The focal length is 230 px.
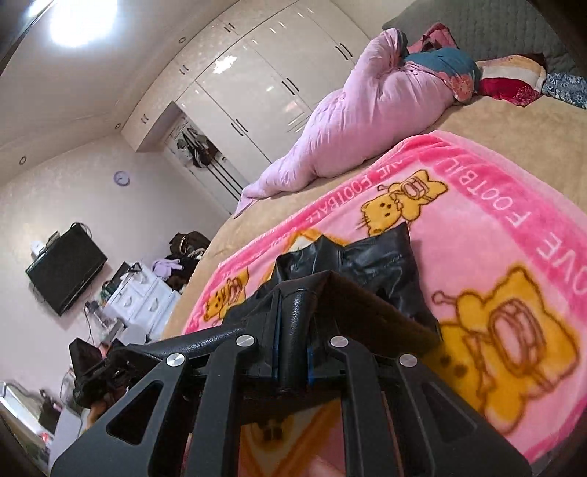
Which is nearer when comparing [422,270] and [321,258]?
[422,270]

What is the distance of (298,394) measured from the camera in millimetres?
71

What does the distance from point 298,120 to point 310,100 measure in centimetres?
29.0

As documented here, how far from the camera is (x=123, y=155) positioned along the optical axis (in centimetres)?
236.6

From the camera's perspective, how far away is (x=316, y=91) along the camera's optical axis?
7.247ft

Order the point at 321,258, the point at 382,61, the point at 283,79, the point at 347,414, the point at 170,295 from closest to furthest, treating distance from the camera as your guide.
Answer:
the point at 347,414 < the point at 321,258 < the point at 382,61 < the point at 170,295 < the point at 283,79

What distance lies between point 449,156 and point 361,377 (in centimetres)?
57.8

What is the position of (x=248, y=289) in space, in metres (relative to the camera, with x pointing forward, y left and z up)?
(0.665, 0.132, -0.147)

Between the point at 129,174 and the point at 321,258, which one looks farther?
the point at 129,174

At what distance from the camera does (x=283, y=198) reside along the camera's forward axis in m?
1.247

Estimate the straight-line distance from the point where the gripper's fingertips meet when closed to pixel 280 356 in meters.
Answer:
0.050

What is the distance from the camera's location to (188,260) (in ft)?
6.943

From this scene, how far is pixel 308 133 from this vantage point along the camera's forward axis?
2.786 ft

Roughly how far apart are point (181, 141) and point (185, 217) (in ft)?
4.172

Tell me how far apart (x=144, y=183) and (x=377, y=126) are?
303.9cm

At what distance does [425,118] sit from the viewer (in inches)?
25.29

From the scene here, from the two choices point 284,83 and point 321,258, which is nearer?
point 321,258

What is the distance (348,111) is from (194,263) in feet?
6.464

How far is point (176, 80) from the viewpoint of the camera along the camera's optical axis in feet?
6.880

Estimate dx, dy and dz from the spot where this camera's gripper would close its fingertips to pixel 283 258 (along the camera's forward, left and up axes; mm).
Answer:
(436, 22, -5)

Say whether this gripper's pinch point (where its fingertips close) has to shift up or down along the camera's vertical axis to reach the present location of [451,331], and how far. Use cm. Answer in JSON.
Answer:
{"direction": "down", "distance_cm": 7.0}

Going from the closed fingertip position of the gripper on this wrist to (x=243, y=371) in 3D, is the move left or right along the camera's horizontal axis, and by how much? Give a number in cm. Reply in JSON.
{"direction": "left", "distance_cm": 1.8}

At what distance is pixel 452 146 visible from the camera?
0.437 meters

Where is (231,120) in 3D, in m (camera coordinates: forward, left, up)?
(2.422, 0.743, 1.496)

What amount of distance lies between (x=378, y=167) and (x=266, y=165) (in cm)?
230.2

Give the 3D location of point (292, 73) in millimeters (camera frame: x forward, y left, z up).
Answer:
(2097, -16, 1959)

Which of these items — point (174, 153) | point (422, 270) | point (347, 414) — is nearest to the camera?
point (347, 414)
